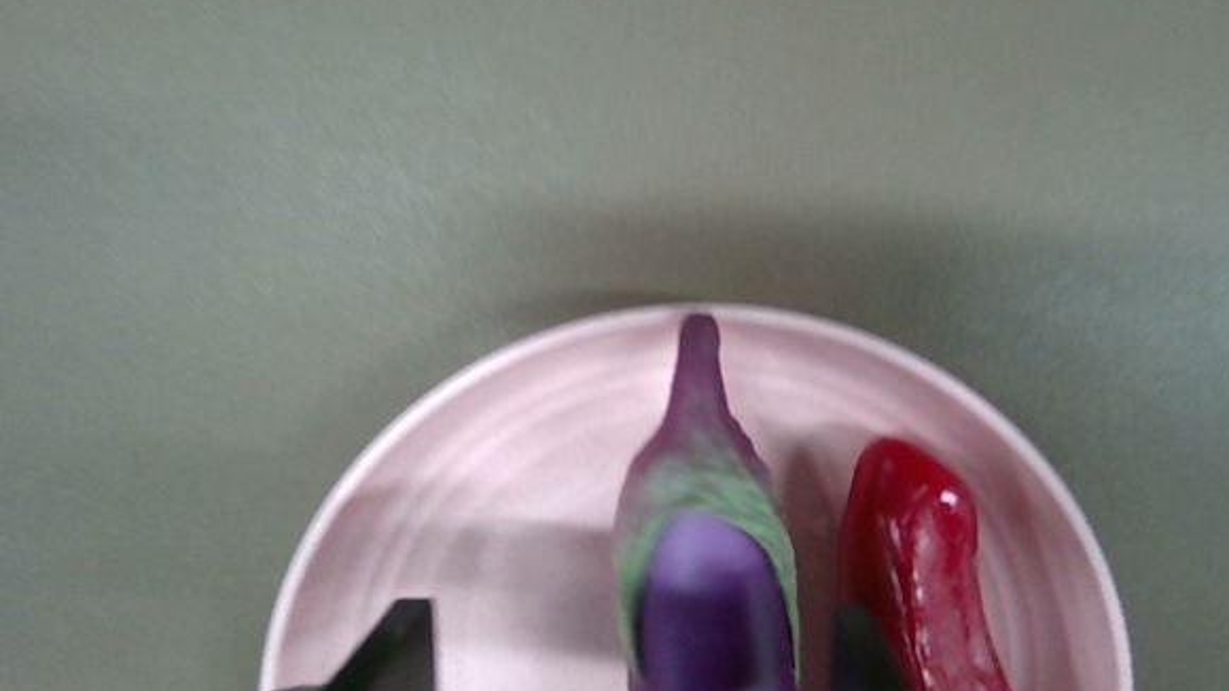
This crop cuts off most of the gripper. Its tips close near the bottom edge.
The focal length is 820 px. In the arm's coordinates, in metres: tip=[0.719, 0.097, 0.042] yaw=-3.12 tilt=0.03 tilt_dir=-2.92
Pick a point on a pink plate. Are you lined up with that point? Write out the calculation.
Pink plate: at (477, 505)
Going straight down, the gripper lands at: (633, 665)
Gap right in the picture: about -0.038 m
Gap up in the picture: about 0.024 m
Picture right, in the arm's axes = (cos(yaw), sin(yaw)) = (cos(-3.12), sin(-3.12)) = (-1.000, -0.022)
Picture up, in the arm's axes = (-sin(yaw), cos(yaw)) = (0.022, -1.000)
Move = gap right * picture right + gap up * picture up = -0.038 * (-1.000, -0.022) + 0.024 * (0.022, -1.000) = (0.039, -0.023) m
Target = tip + move = (0.719, 0.097) + (0.039, -0.023) = (0.758, 0.074) m
Distance to move = sqrt(0.039^2 + (-0.023)^2) = 0.045 m
Lined up (within 0.02 m)? 0.045 >= 0.02, so no
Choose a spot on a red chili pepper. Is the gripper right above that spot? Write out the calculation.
Red chili pepper: at (912, 526)
Going straight down, the gripper lands at: (633, 665)
Gap right in the picture: about 0.060 m
Gap up in the picture: about 0.024 m
Picture right, in the arm's axes = (cos(yaw), sin(yaw)) = (cos(-3.12), sin(-3.12)) = (-1.000, -0.022)
Picture up, in the arm's axes = (-sin(yaw), cos(yaw)) = (0.022, -1.000)
Move = gap right * picture right + gap up * picture up = 0.060 * (-1.000, -0.022) + 0.024 * (0.022, -1.000) = (-0.059, -0.025) m
Target = tip + move = (0.719, 0.097) + (-0.059, -0.025) = (0.660, 0.072) m
Distance to move = sqrt((-0.059)^2 + (-0.025)^2) = 0.064 m
Lined up (within 0.02 m)? 0.064 >= 0.02, so no
